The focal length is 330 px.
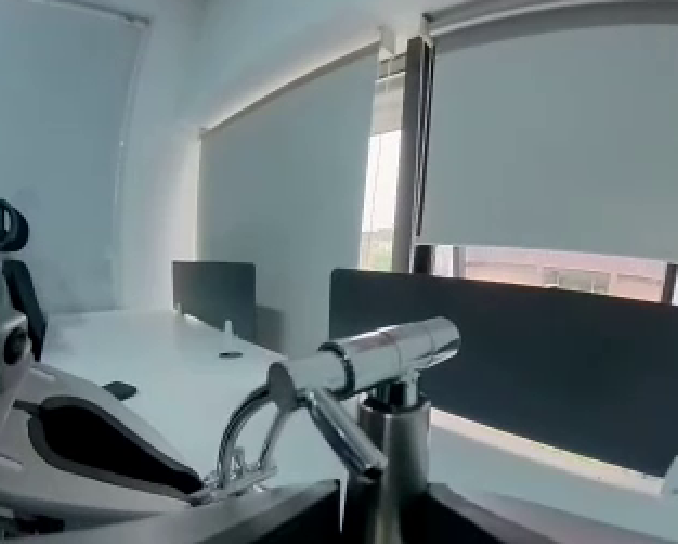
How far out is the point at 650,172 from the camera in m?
0.494

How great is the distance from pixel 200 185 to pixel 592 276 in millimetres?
1867

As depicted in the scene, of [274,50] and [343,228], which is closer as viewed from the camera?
[343,228]

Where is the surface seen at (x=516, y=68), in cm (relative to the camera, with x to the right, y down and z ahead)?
(42.0, -52.9, 70.2)

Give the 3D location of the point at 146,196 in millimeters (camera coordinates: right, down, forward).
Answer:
(-1041, -429, 1703)

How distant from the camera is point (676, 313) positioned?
28.0 cm

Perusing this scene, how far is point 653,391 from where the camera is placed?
29.0 cm

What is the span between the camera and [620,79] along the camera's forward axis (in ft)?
1.746

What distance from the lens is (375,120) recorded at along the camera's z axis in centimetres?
95.3

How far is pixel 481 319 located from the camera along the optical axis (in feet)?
1.578

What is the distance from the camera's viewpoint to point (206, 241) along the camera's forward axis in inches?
66.48

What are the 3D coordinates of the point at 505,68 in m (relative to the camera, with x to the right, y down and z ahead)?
(0.399, -0.535, 0.721)

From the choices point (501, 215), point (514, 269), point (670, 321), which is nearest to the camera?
point (670, 321)

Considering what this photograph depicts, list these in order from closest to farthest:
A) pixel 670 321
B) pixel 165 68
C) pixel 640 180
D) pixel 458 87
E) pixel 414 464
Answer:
pixel 414 464, pixel 670 321, pixel 640 180, pixel 458 87, pixel 165 68

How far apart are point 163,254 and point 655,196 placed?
205.1cm

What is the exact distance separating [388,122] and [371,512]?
1.069 metres

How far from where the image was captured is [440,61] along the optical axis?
853mm

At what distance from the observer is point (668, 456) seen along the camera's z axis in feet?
0.847

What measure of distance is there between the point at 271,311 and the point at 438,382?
830mm

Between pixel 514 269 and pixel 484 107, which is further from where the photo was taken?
pixel 514 269

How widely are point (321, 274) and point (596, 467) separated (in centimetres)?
88.2

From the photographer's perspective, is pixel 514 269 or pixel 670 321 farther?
pixel 514 269

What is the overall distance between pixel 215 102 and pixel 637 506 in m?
1.940
